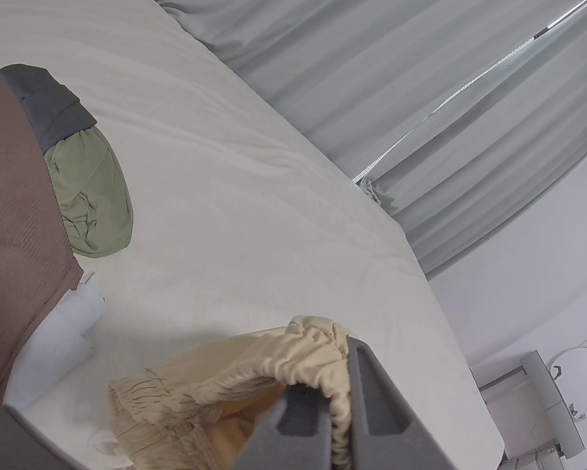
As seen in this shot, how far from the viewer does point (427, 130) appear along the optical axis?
1.127 meters

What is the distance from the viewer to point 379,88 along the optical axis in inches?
39.04

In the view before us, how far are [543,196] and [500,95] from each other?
1.237 meters

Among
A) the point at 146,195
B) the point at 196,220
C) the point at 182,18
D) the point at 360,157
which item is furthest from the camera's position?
the point at 360,157

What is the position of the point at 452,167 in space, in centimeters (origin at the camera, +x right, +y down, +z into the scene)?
(97.7, -41.6, 127.1)

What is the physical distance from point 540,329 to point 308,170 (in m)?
2.404

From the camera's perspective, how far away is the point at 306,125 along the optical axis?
113.8 cm

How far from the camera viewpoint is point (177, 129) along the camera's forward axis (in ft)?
1.361

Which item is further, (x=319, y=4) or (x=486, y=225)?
(x=486, y=225)

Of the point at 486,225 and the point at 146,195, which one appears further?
the point at 486,225

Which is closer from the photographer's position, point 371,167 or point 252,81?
point 252,81

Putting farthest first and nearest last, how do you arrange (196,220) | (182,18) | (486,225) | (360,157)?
(486,225), (360,157), (182,18), (196,220)

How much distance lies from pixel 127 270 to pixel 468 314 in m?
2.331

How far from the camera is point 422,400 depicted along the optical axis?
0.445 metres

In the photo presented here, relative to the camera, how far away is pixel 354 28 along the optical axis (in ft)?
2.628

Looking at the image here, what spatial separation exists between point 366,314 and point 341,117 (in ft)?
3.166

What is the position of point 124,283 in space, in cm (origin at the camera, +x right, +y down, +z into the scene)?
(-16.9, 5.0, 22.2)

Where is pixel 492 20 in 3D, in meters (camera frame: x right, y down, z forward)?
(0.941, -1.063, 0.666)

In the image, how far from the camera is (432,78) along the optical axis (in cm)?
93.1

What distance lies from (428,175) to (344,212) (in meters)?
0.830

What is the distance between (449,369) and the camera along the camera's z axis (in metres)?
0.677

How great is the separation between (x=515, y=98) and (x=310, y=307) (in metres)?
1.608

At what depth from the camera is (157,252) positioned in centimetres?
27.2
